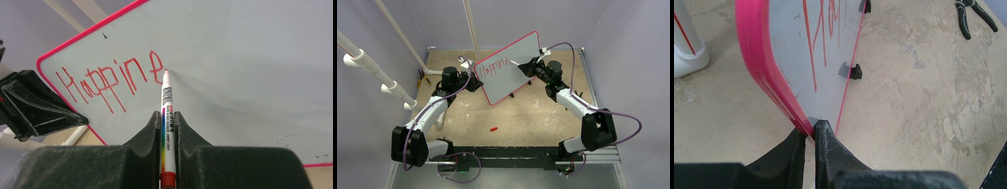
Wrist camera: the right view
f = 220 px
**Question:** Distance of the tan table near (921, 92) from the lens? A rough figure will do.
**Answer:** 0.43 m

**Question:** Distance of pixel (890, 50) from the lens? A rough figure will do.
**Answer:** 0.43 m

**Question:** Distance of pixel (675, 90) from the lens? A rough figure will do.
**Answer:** 0.27 m

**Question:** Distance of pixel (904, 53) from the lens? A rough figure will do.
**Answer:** 0.44 m

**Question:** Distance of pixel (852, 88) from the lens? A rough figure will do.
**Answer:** 0.37 m

